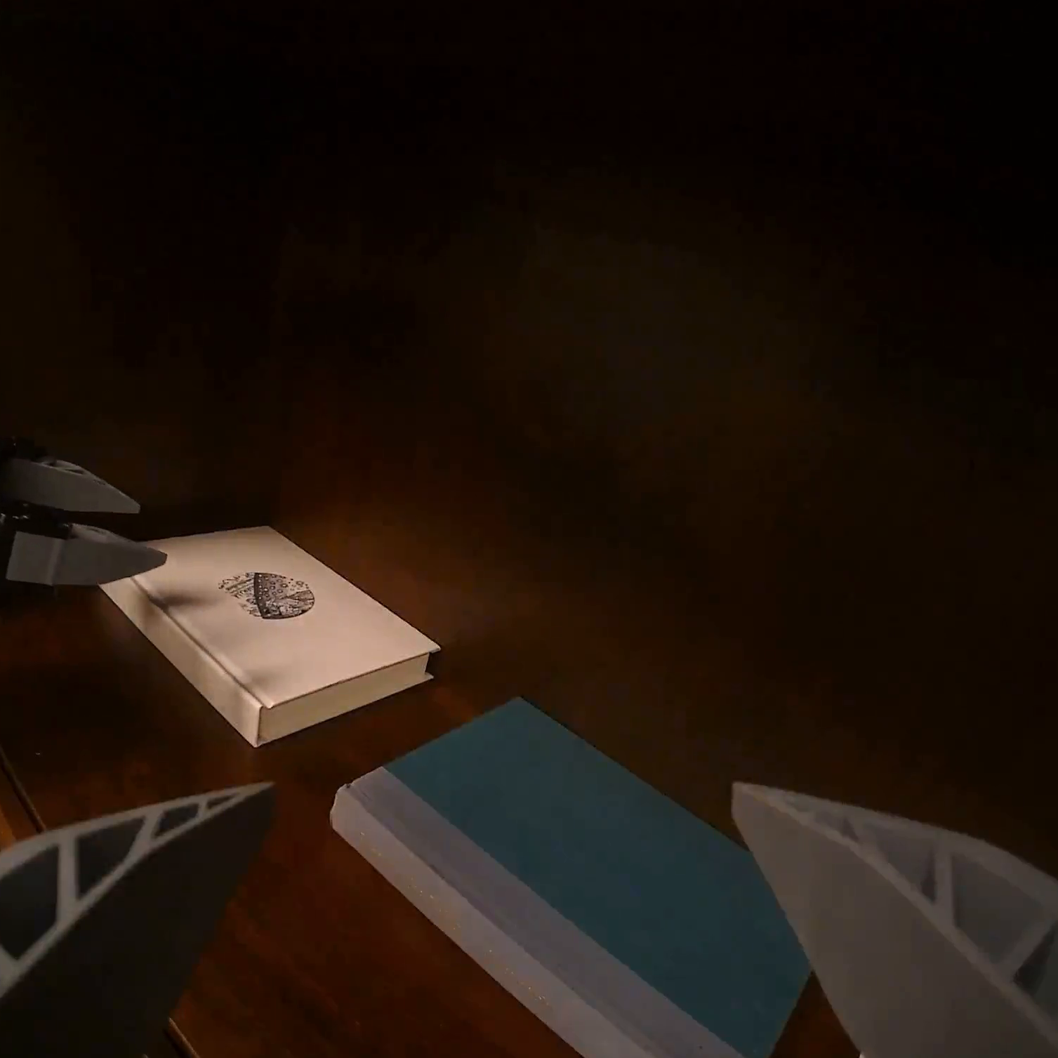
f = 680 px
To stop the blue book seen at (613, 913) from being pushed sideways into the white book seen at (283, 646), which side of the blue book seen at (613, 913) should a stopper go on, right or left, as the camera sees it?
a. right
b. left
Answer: b.
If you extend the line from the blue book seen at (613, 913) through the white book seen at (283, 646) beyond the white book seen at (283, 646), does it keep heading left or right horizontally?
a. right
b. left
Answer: b.
